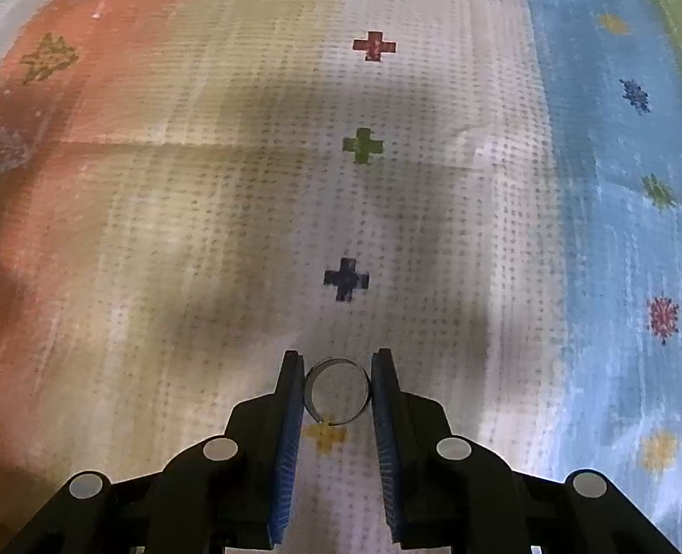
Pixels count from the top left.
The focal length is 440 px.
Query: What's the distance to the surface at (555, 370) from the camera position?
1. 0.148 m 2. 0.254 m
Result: 1. 0.148 m
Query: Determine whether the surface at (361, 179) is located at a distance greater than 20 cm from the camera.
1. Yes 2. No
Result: 2. No
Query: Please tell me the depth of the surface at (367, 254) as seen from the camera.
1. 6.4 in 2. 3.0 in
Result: 1. 6.4 in
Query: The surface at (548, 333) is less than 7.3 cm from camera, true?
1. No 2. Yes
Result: 1. No
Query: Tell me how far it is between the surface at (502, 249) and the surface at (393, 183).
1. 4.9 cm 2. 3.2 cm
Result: 1. 4.9 cm
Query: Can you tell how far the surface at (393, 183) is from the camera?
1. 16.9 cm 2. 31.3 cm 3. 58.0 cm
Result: 1. 16.9 cm
